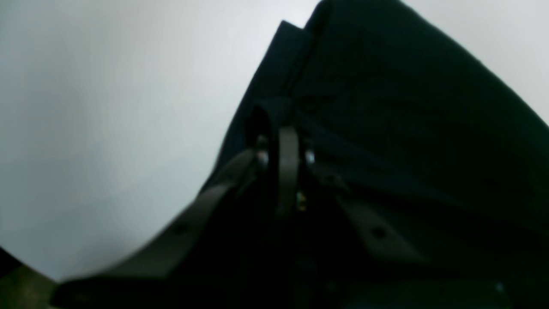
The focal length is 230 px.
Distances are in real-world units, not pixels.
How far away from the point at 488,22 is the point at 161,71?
0.721 ft

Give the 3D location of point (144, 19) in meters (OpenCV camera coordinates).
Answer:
(-0.076, -0.078, 0.130)

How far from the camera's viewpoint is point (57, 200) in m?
0.135

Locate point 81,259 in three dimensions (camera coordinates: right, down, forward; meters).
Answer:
(-0.119, 0.062, 0.138)

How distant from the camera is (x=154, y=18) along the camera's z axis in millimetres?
131

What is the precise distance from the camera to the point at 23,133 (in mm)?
129

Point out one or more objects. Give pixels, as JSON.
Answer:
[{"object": "T-shirt", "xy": [407, 107]}]

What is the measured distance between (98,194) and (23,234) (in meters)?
0.050

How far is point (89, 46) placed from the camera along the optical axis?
128mm

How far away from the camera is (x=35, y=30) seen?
12.2cm

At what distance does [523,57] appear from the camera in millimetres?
162

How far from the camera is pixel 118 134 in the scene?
136 millimetres

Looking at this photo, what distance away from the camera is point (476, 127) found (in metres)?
0.161

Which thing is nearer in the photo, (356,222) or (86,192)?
(356,222)

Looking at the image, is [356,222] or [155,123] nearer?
[356,222]

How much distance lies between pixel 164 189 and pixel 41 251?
0.082 metres

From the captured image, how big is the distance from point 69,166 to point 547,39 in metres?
0.330

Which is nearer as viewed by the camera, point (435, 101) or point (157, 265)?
point (157, 265)
